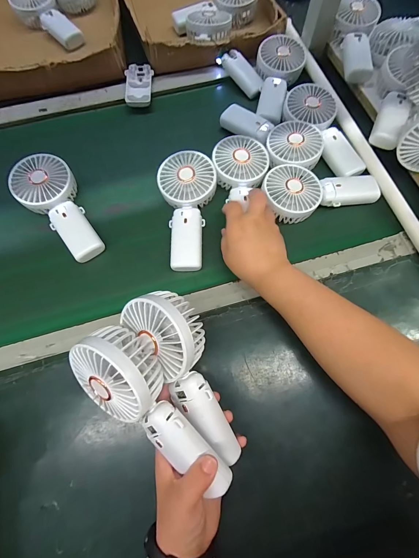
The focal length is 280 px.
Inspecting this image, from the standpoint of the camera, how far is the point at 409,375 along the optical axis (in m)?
0.270

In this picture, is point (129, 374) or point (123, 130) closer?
point (129, 374)

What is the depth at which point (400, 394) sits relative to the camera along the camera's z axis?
10.73 inches

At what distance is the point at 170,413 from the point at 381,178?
45.6 cm

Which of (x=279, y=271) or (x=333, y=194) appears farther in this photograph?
(x=333, y=194)

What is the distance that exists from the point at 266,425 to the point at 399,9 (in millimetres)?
974

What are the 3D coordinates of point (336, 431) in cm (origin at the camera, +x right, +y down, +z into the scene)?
(15.0, 18.1, 33.0)

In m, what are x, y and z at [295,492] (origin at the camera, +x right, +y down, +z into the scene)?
(0.096, 0.237, 0.310)

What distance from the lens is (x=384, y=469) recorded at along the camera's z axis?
11.83 inches

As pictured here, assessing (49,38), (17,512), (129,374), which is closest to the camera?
(129,374)

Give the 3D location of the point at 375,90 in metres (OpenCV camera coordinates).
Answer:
(0.292, -0.331, 0.491)

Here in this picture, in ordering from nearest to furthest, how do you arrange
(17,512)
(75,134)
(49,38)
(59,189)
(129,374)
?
1. (129,374)
2. (17,512)
3. (59,189)
4. (75,134)
5. (49,38)

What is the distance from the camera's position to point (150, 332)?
265 millimetres

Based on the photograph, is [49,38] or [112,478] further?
[49,38]

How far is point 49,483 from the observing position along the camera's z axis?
1.039 ft

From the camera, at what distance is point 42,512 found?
0.307m

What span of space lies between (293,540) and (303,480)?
0.178ft

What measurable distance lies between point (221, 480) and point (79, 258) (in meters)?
0.326

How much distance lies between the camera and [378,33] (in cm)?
49.0

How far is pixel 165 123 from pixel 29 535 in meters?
0.607

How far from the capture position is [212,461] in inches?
9.44

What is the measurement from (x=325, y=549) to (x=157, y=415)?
224 millimetres

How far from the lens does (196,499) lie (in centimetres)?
23.2
